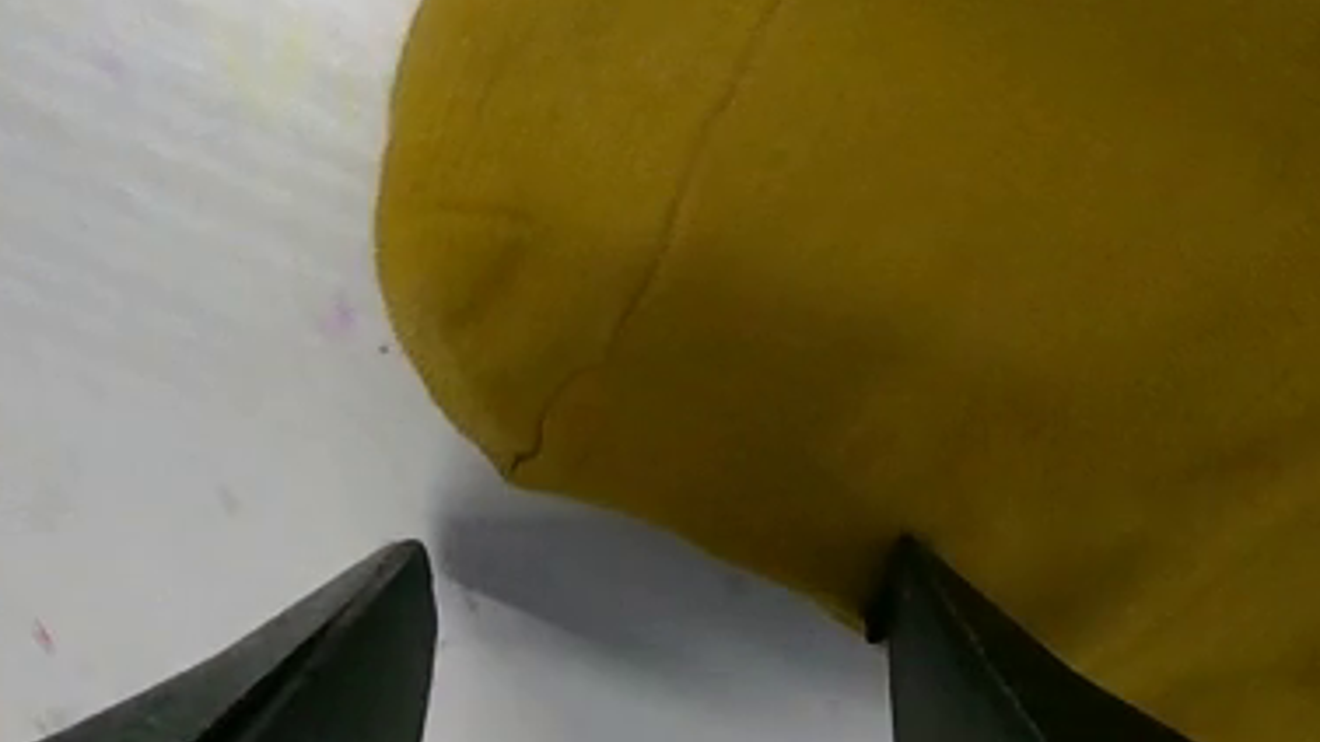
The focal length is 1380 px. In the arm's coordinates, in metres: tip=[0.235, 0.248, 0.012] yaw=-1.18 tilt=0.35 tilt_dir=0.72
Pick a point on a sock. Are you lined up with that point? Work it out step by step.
Sock: pixel (905, 141)
Spot straight below the gripper: (660, 560)
Error right in the image ≈ 0.023 m
Error up in the image ≈ 0.051 m
Image right, in the arm's axes = (cos(yaw), sin(yaw)) = (cos(-1.18), sin(-1.18)) = (0.381, -0.925)
Image up, in the arm's axes = (-sin(yaw), cos(yaw)) = (0.925, 0.381)
Move = error right · image right + error up · image up = 0.023 · (0.381, -0.925) + 0.051 · (0.925, 0.381) = (0.056, -0.002) m
Goal = tip + move = (0.235, 0.248) + (0.056, -0.002) = (0.291, 0.246) m
Distance to move = √(0.056² + (-0.002)²) = 0.056 m
Lined up (within 0.02 m)? 0.056 ≥ 0.02, so no
